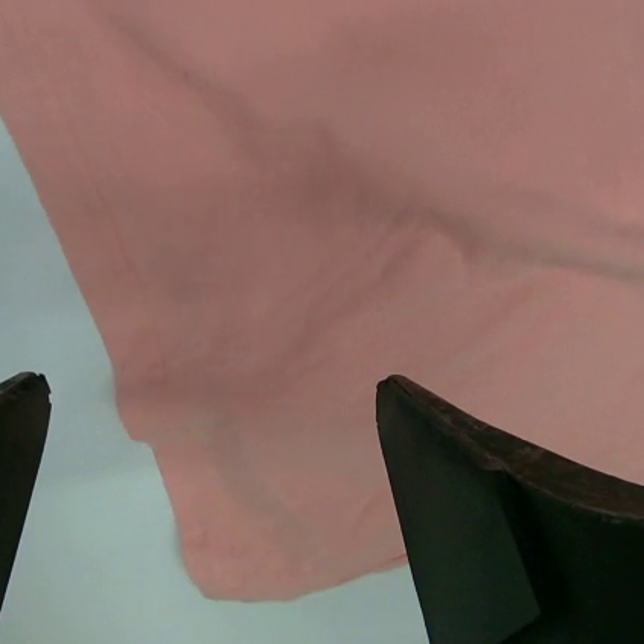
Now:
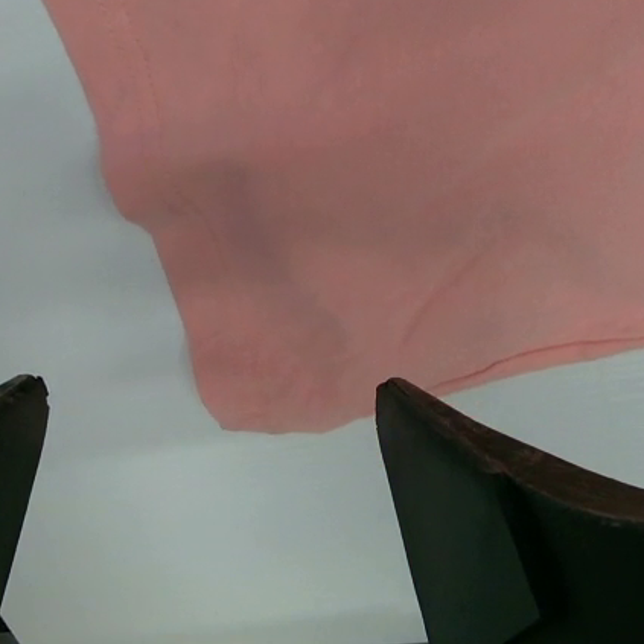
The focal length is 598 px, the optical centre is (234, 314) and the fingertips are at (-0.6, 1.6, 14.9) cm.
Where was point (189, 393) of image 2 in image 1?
[178, 570]
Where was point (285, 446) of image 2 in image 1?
[258, 611]
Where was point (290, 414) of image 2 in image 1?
[262, 588]
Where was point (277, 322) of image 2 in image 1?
[252, 516]
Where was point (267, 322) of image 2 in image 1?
[244, 516]
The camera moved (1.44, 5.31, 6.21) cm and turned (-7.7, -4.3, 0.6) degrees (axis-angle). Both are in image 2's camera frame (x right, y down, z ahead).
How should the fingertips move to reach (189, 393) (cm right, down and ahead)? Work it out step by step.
In image 1: (178, 570)
Lens distortion: small
With the camera's turn undone = (178, 570) rotated by (7.7, 4.3, -0.6) degrees = (227, 479)
Disparity in y = 479 - 393 = 86 px
Pixels from centre = 479 - 314 = 165 px
Depth = (focal length * move down - pixels from centre * move ahead) / disparity = (598 * 5.31 - 165 * 6.21) / 86 = (3175.38 - 1024.65) / 86 = 2150.73 / 86 = 25.0 cm
Right of the camera = (x - centre x) * depth / focal length = (189 - 234) * 25.0 / 598 = -1.9 cm
Down from the camera = (y - centre y) * depth / focal length = (393 - 314) * 25.0 / 598 = 3.3 cm
From the fingertips = (right, down, depth) - fingertips = (-1.9, 3.3, 25.0) - (-0.6, 1.6, 14.9) = (-1.3, 1.7, 10.1) cm
If I closed now, would that point be between the fingertips? no
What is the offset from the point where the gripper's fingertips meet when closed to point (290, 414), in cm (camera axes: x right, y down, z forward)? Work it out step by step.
In image 1: (262, 588)
Lens distortion: small
With the camera's turn undone = (262, 588) rotated by (7.7, 4.3, -0.6) degrees = (307, 497)
Disparity in y = 497 - 414 = 83 px
Pixels from centre = 497 - 314 = 183 px
Depth = (focal length * move down - pixels from centre * move ahead) / disparity = (598 * 5.31 - 183 * 6.21) / 83 = (3175.38 - 1136.43) / 83 = 2038.95 / 83 = 24.6 cm
Right of the camera = (x - centre x) * depth / focal length = (290 - 234) * 24.6 / 598 = 2.3 cm
Down from the camera = (y - centre y) * depth / focal length = (414 - 314) * 24.6 / 598 = 4.1 cm
From the fingertips = (right, down, depth) - fingertips = (2.3, 4.1, 24.6) - (-0.6, 1.6, 14.9) = (2.9, 2.5, 9.7) cm
If I closed now, would that point be between the fingertips? no
